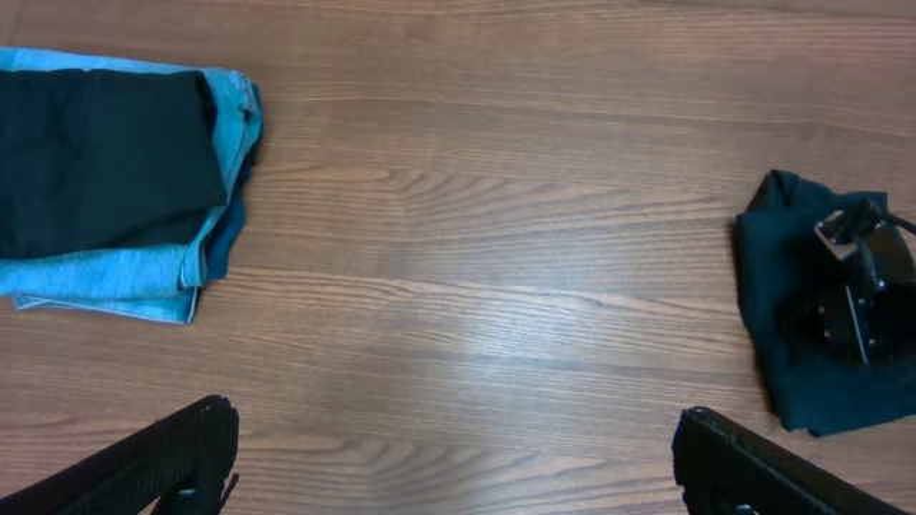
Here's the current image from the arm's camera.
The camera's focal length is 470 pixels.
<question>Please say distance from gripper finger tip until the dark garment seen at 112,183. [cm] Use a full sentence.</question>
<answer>The distance separating the dark garment seen at 112,183 from the fingertips is 43.6 centimeters.</answer>
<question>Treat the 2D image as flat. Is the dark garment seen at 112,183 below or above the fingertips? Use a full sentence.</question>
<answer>The dark garment seen at 112,183 appears above the fingertips in the 2D image.</answer>
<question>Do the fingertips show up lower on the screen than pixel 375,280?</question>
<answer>Yes.</answer>
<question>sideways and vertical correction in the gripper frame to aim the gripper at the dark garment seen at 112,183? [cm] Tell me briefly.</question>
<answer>It's 30.0 centimeters left and 4.5 centimeters down.</answer>
